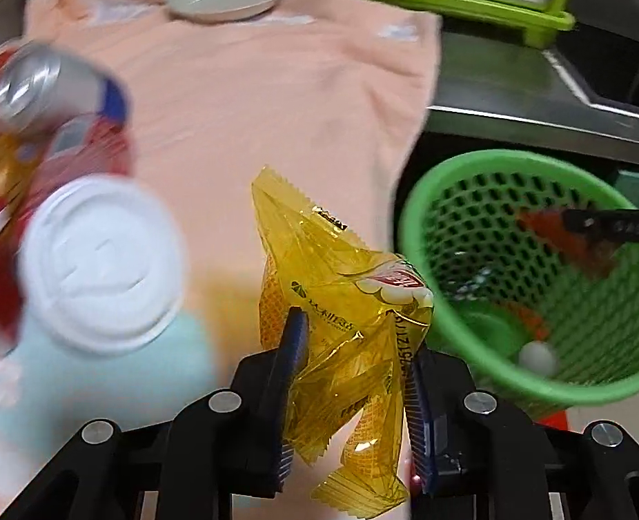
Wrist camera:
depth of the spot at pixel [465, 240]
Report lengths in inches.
About 18.0 in
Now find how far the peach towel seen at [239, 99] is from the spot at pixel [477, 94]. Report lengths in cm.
About 24.9 cm
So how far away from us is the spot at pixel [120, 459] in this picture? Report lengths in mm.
About 69 mm
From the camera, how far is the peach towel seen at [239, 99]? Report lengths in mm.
About 358 mm
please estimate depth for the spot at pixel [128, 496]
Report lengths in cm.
About 6.8 cm
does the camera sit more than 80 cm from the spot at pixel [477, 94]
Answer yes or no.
No
